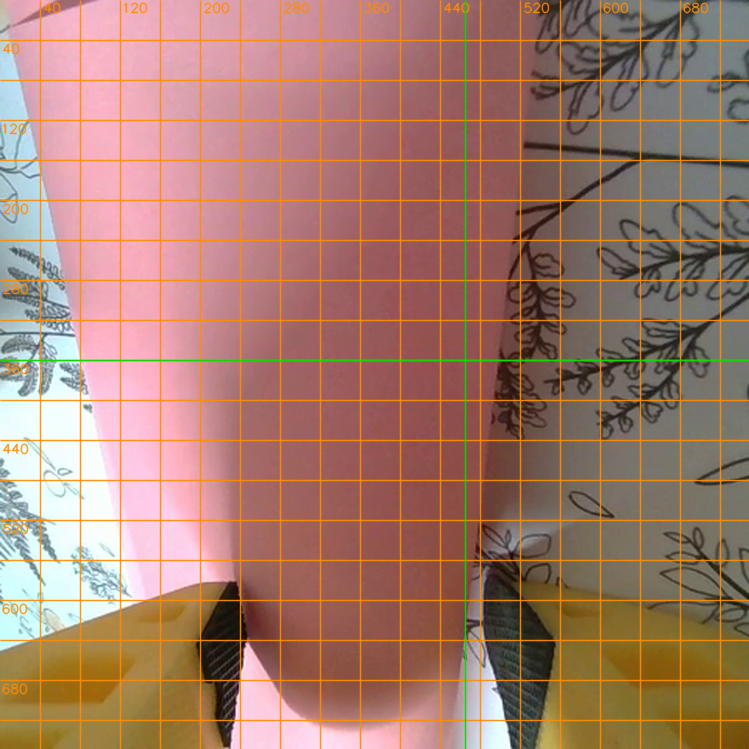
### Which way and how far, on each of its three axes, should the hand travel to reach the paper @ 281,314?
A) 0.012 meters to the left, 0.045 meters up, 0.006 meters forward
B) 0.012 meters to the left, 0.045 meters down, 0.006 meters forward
A

